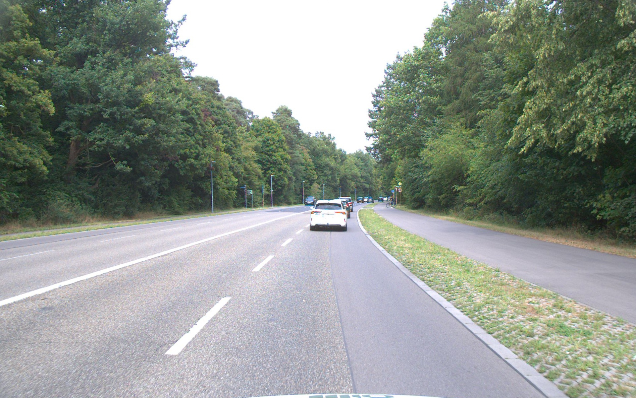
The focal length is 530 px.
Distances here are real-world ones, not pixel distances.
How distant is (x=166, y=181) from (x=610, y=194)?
39.5 m

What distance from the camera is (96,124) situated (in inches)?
1559

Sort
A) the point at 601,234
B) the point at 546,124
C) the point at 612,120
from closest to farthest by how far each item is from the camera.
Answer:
the point at 612,120 → the point at 546,124 → the point at 601,234

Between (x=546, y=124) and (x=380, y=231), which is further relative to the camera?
(x=380, y=231)

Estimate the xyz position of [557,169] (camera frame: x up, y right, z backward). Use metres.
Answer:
(0.94, 8.88, -20.25)

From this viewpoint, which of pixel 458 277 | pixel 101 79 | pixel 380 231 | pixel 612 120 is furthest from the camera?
pixel 101 79

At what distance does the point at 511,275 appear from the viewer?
1045 cm

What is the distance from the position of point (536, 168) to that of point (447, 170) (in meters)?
20.1

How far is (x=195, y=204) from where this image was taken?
61.1 meters

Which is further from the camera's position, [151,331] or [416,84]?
[416,84]

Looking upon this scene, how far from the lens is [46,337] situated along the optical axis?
5685 millimetres

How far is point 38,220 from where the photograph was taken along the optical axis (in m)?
29.8

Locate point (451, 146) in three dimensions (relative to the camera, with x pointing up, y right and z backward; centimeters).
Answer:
(341, 941, -3910)

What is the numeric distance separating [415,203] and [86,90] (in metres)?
40.5

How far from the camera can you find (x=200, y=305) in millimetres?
7493

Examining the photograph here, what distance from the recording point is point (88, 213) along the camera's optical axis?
35.3m

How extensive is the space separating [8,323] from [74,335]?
3.57 ft

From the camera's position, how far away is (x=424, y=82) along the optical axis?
50595mm

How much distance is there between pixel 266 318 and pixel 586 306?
14.5 feet

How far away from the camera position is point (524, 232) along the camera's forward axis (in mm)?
21512

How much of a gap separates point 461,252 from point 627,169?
22.3ft

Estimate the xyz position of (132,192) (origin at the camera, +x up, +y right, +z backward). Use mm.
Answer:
(253, -13798, -38695)

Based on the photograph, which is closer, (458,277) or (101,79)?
(458,277)
